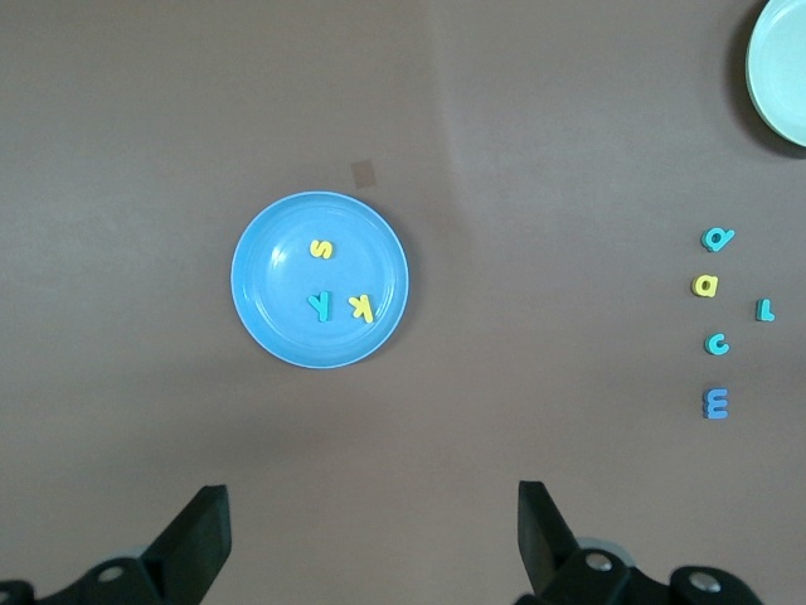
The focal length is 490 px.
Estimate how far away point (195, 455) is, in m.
0.590
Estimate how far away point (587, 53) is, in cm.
54.1
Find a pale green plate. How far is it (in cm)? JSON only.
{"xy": [771, 90], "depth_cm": 53.3}
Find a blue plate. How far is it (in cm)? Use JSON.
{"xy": [271, 271], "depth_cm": 56.0}
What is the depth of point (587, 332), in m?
0.576
